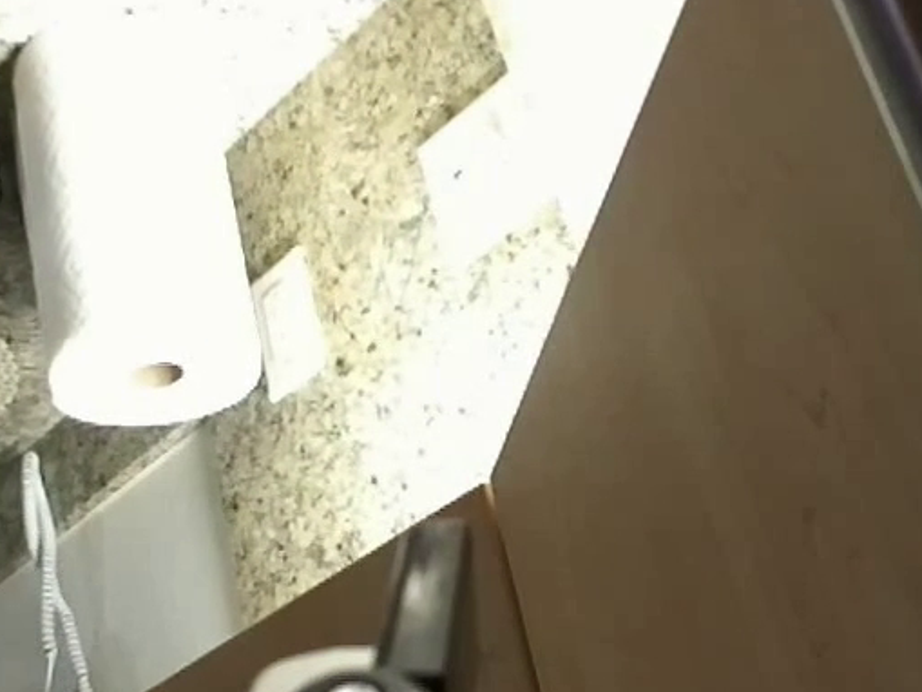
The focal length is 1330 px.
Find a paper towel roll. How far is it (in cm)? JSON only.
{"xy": [145, 307], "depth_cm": 96.8}
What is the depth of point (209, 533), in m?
1.196
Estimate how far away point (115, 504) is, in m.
1.327
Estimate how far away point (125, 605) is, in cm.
127.7
